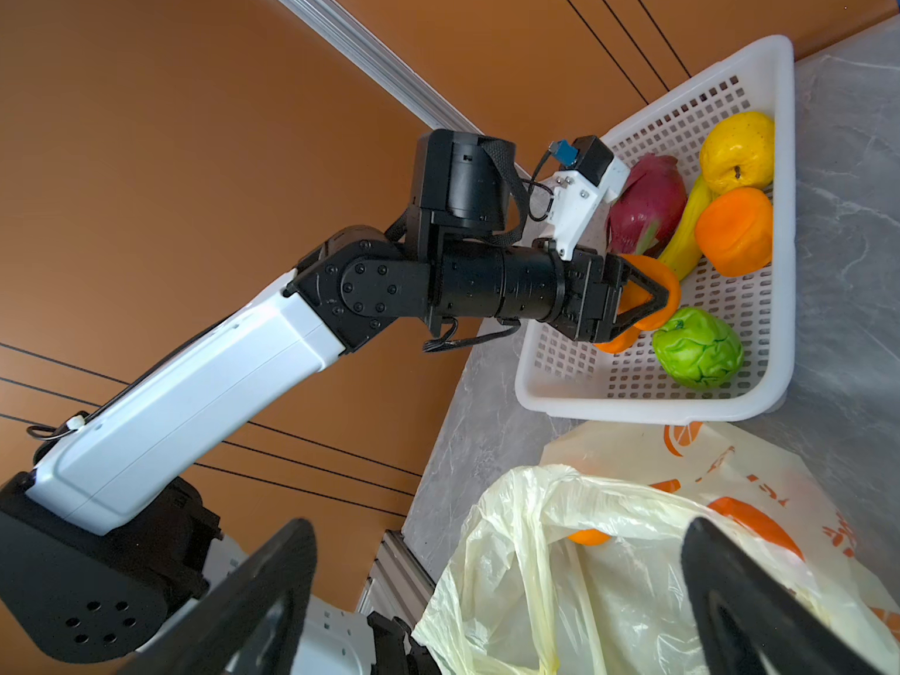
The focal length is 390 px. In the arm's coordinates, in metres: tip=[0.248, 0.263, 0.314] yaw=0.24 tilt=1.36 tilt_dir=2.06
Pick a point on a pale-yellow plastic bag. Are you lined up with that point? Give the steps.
Pale-yellow plastic bag: at (617, 580)
Where the gripper would land if lowered vertically: (875, 646)
Gap right in the image ≈ -0.170 m
Gap up in the image ≈ 0.060 m
Image right, in the arm's axes = (cos(yaw), sin(yaw)) = (cos(0.24), sin(0.24)) = (0.971, 0.238)
Image up, in the arm's axes = (-sin(yaw), cos(yaw)) = (-0.238, 0.971)
Move = gap right × image right + gap up × image up = -0.170 × (0.971, 0.238) + 0.060 × (-0.238, 0.971) = (-0.179, 0.018) m
New position = tip + move = (0.248, 0.263) + (-0.179, 0.018) = (0.069, 0.281) m
Length of the move = √((-0.179)² + 0.018²) = 0.180 m
Lined up (within 0.02 m)? 0.180 ≥ 0.02, so no
